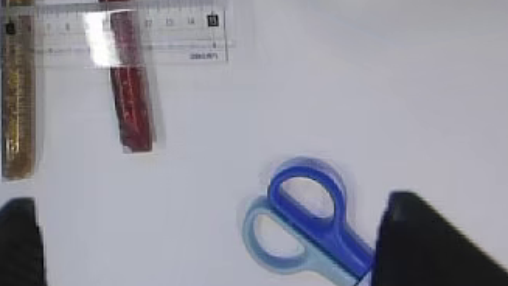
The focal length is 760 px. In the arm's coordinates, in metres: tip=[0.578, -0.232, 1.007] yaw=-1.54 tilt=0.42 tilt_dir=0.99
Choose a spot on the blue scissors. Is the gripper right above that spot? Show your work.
Blue scissors: at (334, 252)
Going straight down, the gripper lands at: (371, 26)
Offset right in the picture ≈ -0.011 m
Offset up in the picture ≈ -0.098 m
Picture right, in the arm's axes = (cos(yaw), sin(yaw)) = (cos(-1.54), sin(-1.54)) = (0.031, -1.000)
Picture up, in the arm's axes = (-sin(yaw), cos(yaw)) = (1.000, 0.031)
Move = offset right × picture right + offset up × picture up = -0.011 × (0.031, -1.000) + (-0.098) × (1.000, 0.031) = (-0.098, 0.008) m
New position = tip + move = (0.578, -0.232) + (-0.098, 0.008) = (0.480, -0.224) m
Distance to move = √((-0.098)² + 0.008²) = 0.098 m
Lined up (within 0.02 m)? 0.098 ≥ 0.02, so no
